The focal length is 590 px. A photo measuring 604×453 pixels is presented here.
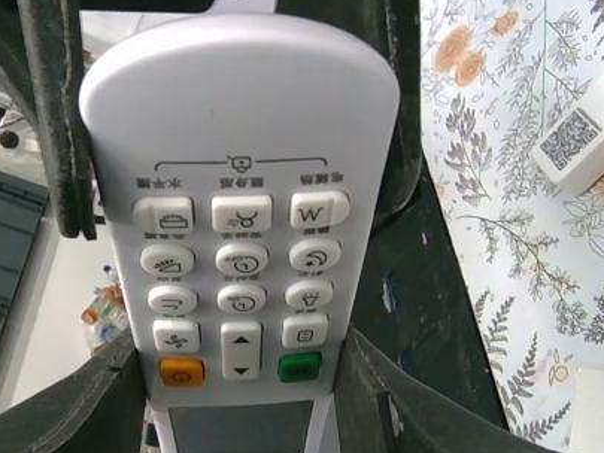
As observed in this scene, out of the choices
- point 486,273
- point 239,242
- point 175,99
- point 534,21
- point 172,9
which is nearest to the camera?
point 175,99

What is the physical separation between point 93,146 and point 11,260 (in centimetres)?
260.9

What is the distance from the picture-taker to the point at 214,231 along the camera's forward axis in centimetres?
9.9

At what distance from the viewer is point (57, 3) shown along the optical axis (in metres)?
0.083

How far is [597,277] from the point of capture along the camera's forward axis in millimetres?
306

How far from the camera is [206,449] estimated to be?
5.73 inches

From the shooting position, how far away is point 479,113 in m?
0.438

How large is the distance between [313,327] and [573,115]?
26.9cm

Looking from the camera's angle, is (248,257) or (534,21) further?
(534,21)

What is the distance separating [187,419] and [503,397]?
23.7 cm

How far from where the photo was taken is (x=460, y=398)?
0.355 m

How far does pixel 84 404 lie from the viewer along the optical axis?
0.088m

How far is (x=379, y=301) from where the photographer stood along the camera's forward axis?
1.494 feet

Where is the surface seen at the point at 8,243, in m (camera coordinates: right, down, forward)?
(-1.269, 0.072, 2.425)

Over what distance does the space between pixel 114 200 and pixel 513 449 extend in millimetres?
68

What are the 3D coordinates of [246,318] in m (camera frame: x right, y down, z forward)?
(-0.011, 0.018, 0.116)

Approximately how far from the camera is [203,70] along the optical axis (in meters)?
0.079

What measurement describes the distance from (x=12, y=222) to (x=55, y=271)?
294 millimetres

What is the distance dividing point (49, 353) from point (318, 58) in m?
2.487

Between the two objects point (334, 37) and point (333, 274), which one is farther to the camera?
point (333, 274)

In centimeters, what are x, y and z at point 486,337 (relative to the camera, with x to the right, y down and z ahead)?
(10.8, 6.5, 35.0)

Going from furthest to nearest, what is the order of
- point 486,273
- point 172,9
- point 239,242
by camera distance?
point 486,273 → point 172,9 → point 239,242
